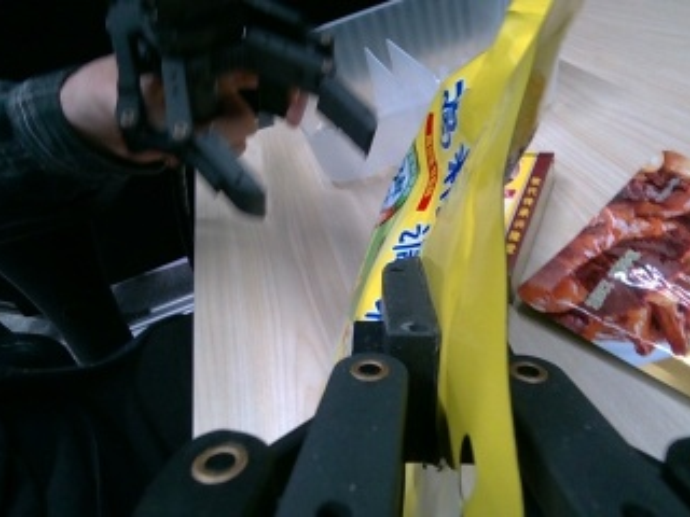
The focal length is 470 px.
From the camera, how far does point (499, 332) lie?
0.062 m

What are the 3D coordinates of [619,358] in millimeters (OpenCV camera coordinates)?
(131, 48, 214)

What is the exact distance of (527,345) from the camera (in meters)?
0.237

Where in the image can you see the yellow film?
[464, 216]

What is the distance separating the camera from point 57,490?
0.304m

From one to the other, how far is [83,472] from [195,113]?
0.836ft

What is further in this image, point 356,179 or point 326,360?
point 356,179

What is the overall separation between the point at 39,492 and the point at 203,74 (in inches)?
10.70

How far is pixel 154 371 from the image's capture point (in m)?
0.395

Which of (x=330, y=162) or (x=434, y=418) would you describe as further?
(x=330, y=162)

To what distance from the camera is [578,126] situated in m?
0.371

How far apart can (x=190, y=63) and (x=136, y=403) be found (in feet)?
0.880

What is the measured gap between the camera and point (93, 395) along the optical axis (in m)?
0.387

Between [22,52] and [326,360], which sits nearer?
[326,360]

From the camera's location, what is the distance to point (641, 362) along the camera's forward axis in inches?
8.19

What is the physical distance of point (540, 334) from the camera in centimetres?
23.9

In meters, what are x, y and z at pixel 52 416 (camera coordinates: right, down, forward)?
(-0.213, 0.116, 0.355)

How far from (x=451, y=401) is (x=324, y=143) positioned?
1.060 ft
